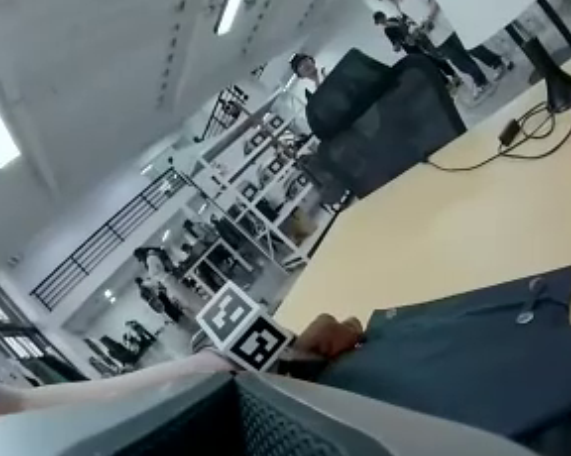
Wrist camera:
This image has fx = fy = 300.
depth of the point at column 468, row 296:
0.36 meters
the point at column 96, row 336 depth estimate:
3.31 meters
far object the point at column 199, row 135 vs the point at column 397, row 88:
The point at column 199, row 135
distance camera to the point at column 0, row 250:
2.47 meters
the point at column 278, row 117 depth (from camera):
4.12 meters
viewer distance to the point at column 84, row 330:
3.27 meters
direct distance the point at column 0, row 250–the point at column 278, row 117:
3.94 meters
